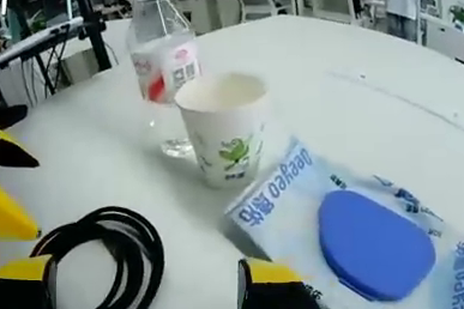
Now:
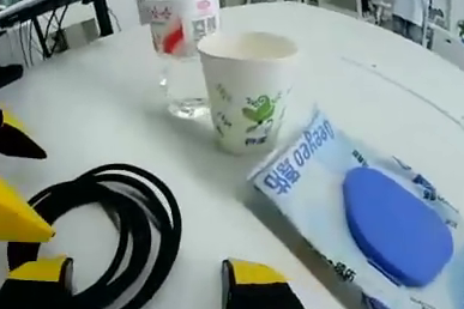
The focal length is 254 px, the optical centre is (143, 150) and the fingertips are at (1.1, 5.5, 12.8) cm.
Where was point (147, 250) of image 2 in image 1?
[141, 277]
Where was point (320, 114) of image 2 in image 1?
[298, 143]
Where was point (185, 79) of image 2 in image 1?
[170, 122]
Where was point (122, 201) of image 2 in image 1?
[119, 238]
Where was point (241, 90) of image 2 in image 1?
[215, 135]
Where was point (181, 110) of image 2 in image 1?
[172, 149]
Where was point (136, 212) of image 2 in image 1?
[130, 246]
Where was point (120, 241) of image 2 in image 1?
[117, 270]
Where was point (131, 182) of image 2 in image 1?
[127, 221]
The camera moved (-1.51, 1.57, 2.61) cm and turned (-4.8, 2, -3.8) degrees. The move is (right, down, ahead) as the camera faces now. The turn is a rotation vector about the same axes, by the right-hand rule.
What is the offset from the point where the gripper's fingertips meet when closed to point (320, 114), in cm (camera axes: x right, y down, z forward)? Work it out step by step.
Same point in image 1: (298, 143)
Lens distortion: too large to triangulate
Estimated depth: about 16.2 cm
Right of the camera: about 13.8 cm
Down from the camera: about -2.8 cm
Offset = (right, down, depth) - fingertips = (13.8, -2.8, 16.2) - (1.1, 5.5, 12.8) = (12.7, -8.3, 3.4) cm
Between the fingers? no
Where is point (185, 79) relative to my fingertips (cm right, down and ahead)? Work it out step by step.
Same point in image 1: (170, 122)
Lens distortion: too large to triangulate
Estimated depth: about 20.5 cm
Right of the camera: about 3.5 cm
Down from the camera: about -5.9 cm
Offset = (right, down, depth) - fingertips = (3.5, -5.9, 20.5) - (1.1, 5.5, 12.8) = (2.4, -11.4, 7.7) cm
Between the fingers? no
